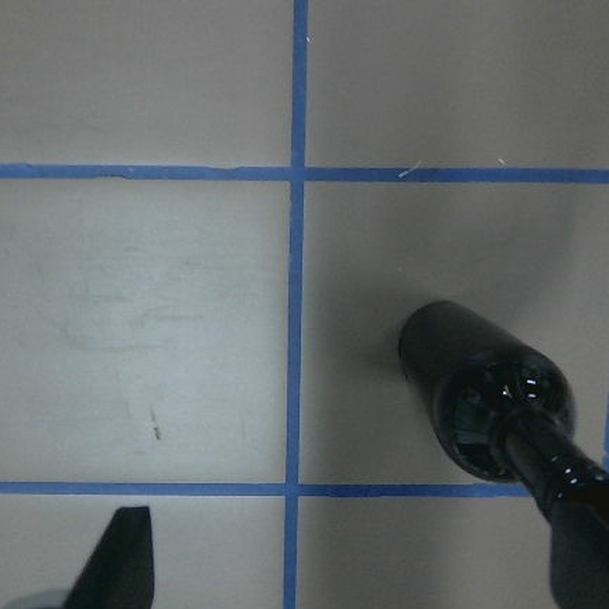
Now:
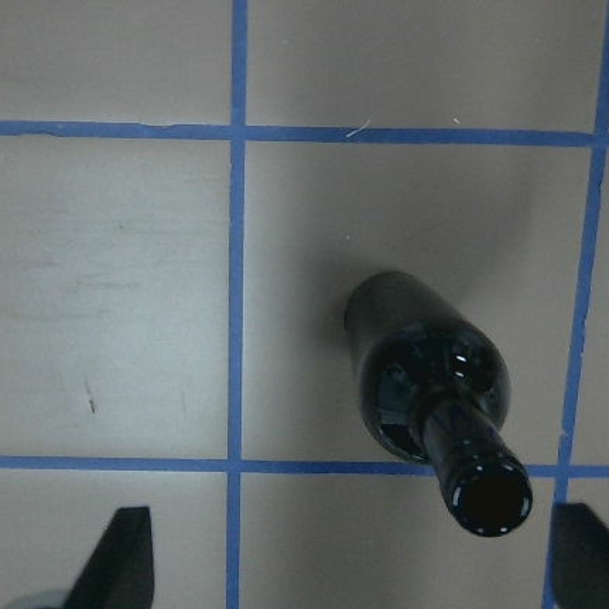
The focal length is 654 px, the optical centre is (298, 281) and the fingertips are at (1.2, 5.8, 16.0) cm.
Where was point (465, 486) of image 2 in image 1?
[560, 497]
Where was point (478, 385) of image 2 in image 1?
[550, 406]
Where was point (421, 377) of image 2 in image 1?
[498, 400]
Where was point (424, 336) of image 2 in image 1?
[494, 362]
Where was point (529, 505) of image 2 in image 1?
out of view
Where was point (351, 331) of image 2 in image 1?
[406, 358]
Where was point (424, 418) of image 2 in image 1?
[504, 438]
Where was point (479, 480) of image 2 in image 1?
[575, 491]
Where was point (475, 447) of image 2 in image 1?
[564, 462]
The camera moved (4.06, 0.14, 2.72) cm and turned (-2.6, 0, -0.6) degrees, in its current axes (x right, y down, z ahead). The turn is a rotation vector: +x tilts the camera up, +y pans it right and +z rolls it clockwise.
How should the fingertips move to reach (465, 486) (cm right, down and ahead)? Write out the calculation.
Same point in image 1: (560, 497)
Lens distortion: small
Corrected for the turn = (560, 497) rotated by (2.6, 0, 0.6) degrees = (554, 467)
Parallax in x = 554 − 465 = 89 px
Pixels from centre = 554 − 298 = 256 px
Depth = (focal length × move right − pixels from centre × move ahead) / parallax = (654 × 4.06 − 256 × 2.72) / 89 = (2655.24 − 696.32) / 89 = 1958.92 / 89 = 22.0 cm
Right of the camera = (x − centre x) × depth / focal length = (465 − 298) × 22.0 / 654 = 5.6 cm
Down from the camera = (y − centre y) × depth / focal length = (486 − 281) × 22.0 / 654 = 6.9 cm
From the fingertips = (right, down, depth) − fingertips = (5.6, 6.9, 22.0) − (1.2, 5.8, 16.0) = (4.4, 1.1, 6.0) cm
Would closing now pinch that exact spot? no
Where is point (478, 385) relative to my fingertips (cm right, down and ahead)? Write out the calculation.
Same point in image 1: (550, 406)
Lens distortion: small
Corrected for the turn = (550, 406) rotated by (2.6, 0, 0.6) degrees = (547, 378)
Parallax in x = 547 − 478 = 69 px
Pixels from centre = 547 − 298 = 249 px
Depth = (focal length × move right − pixels from centre × move ahead) / parallax = (654 × 4.06 − 249 × 2.72) / 69 = (2655.24 − 677.28) / 69 = 1977.96 / 69 = 28.7 cm
Right of the camera = (x − centre x) × depth / focal length = (478 − 298) × 28.7 / 654 = 7.9 cm
Down from the camera = (y − centre y) × depth / focal length = (385 − 281) × 28.7 / 654 = 4.6 cm
From the fingertips = (right, down, depth) − fingertips = (7.9, 4.6, 28.7) − (1.2, 5.8, 16.0) = (6.7, -1.2, 12.7) cm
Would closing now pinch that exact spot? no
